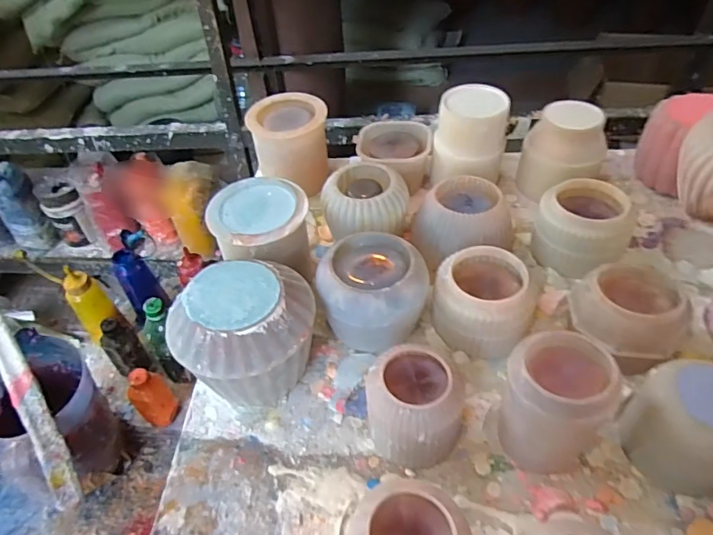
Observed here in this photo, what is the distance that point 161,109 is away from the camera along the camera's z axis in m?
1.90

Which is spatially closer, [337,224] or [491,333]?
[491,333]

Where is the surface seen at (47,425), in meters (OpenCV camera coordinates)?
(-0.384, 0.197, 0.593)

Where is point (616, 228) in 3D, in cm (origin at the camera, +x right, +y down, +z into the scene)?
(25.8, -3.9, 52.1)

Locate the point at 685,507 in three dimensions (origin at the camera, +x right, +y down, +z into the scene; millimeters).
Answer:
(243, 178, 391)

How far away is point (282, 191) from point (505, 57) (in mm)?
2014

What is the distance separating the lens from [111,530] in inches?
29.64

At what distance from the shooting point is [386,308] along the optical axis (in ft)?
1.43

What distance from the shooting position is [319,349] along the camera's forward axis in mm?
502

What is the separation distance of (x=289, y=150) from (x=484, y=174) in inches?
9.39

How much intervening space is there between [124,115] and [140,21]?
0.45 metres

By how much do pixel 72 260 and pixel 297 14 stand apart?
85.4 cm

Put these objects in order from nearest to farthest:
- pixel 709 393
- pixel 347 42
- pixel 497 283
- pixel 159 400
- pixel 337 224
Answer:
pixel 709 393 → pixel 497 283 → pixel 337 224 → pixel 159 400 → pixel 347 42

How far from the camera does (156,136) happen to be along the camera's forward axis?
1.01 metres

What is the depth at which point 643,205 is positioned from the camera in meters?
0.63

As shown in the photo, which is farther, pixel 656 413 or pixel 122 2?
pixel 122 2

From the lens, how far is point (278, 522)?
388mm

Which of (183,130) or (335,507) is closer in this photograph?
(335,507)

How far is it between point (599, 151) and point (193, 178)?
2.630 feet

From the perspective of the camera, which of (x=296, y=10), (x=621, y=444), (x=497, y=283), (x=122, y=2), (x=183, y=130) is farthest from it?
(x=122, y=2)

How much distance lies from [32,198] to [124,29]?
80.9 centimetres

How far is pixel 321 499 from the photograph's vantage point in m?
0.40

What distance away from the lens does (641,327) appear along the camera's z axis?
0.43m
